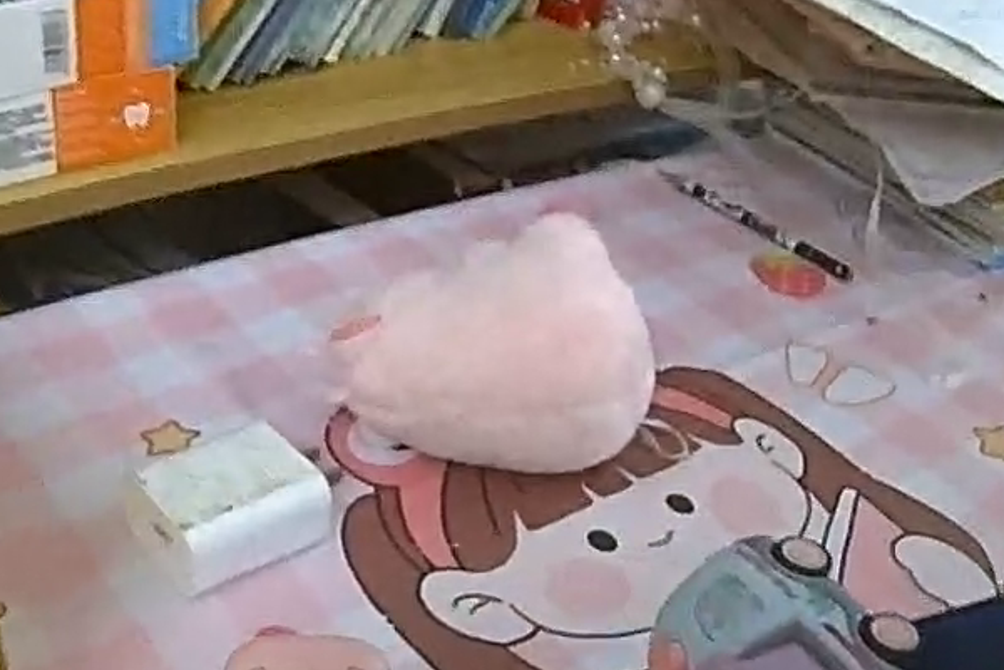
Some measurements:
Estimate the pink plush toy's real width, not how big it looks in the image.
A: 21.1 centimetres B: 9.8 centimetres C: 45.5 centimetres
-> B: 9.8 centimetres
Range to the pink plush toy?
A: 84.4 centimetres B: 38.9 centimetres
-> B: 38.9 centimetres
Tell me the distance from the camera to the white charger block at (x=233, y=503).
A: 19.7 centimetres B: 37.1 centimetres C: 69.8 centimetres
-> B: 37.1 centimetres
